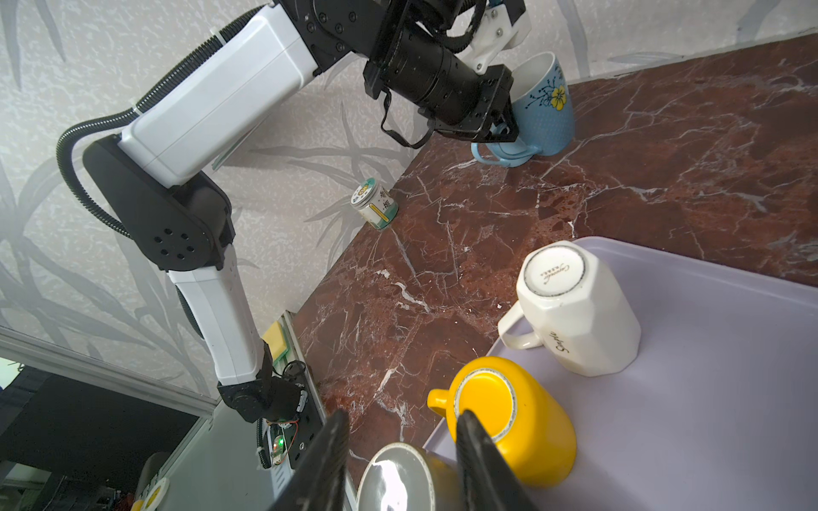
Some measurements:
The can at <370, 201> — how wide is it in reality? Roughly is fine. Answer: 11 cm.
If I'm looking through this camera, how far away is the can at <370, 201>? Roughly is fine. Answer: 66 cm.
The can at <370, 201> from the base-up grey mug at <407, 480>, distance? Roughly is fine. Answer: 53 cm.
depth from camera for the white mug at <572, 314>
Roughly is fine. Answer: 22 cm.
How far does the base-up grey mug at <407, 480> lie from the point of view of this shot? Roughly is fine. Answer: 21 cm.
